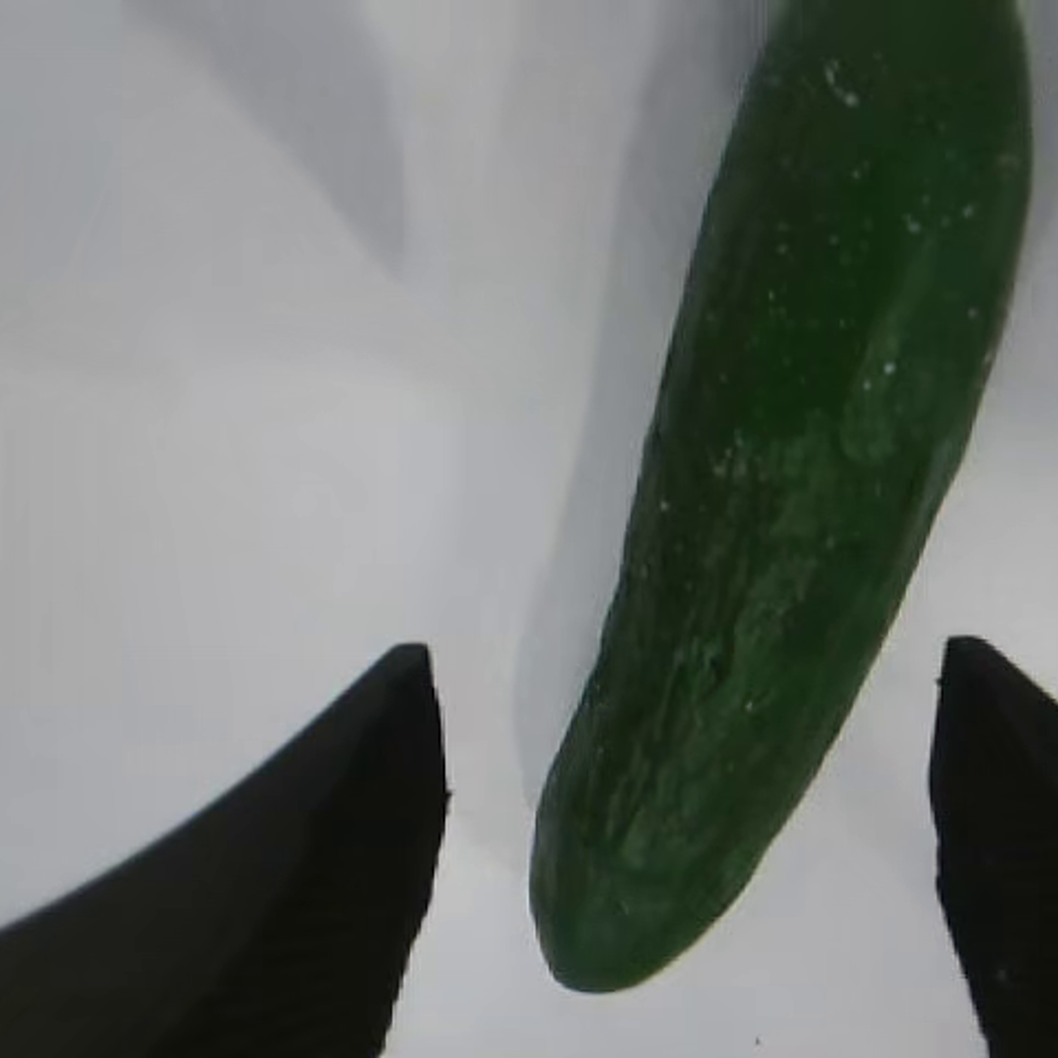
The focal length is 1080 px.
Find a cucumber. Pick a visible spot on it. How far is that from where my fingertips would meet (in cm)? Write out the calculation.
Where the fingertips would meet: pixel (679, 715), depth ≈ 12.1 cm
Cucumber: pixel (849, 285), depth ≈ 12.4 cm
Ahead = object depth - fingertip depth = 12.4 - 12.1 = 0.3 cm
Right of the fingertips ≈ 1.9 cm
Down from the fingertips ≈ -4.9 cm
Straight-line distance = sqrt(ahead^2 + right^2 + down^2) = sqrt(0.3^2 + 1.9^2 + (-4.9)^2) = 5.3 cm
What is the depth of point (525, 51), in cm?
15.5
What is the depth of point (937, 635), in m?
0.19
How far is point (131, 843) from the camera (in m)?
0.23
